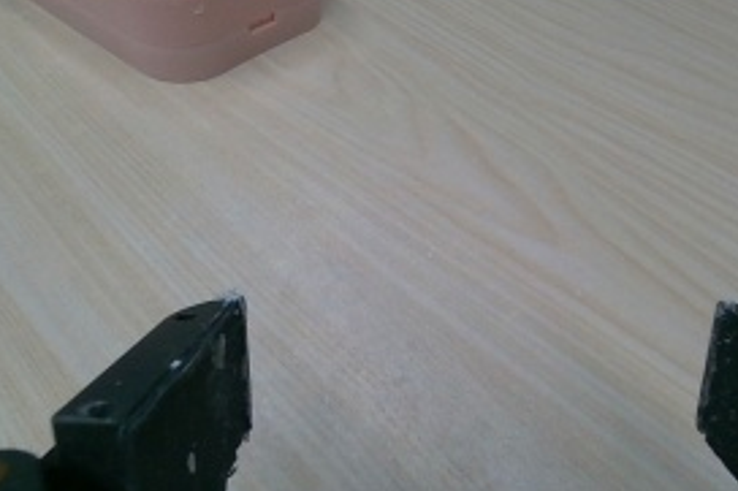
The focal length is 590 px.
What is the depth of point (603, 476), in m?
0.144
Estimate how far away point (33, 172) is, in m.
0.186
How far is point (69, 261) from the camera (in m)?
0.167
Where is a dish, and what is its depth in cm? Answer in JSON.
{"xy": [169, 6], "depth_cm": 20.2}
